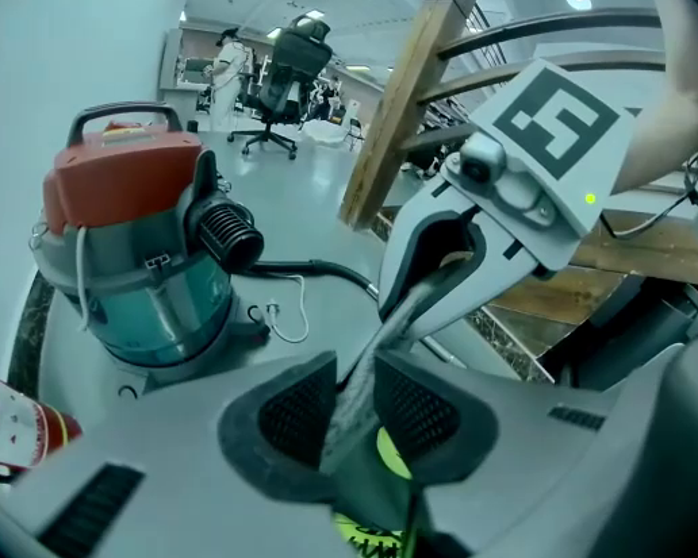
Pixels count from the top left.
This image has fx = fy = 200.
In the real scene, the spot at (367, 112) and the spot at (368, 179) are separated by 5508 mm, point to point.
Seen from the camera, the spot at (368, 179) lies at a depth of 872 mm.
Measured from the camera, the closer of the spot at (337, 185) and the spot at (367, 112) is the spot at (337, 185).
The distance from the spot at (529, 297) to the spot at (526, 365) is 281 mm.
The actual distance between the spot at (337, 185) and the spot at (191, 115) is close to 1815 mm.
Looking at the spot at (529, 297) and the spot at (265, 331), the camera sits closer to the spot at (265, 331).
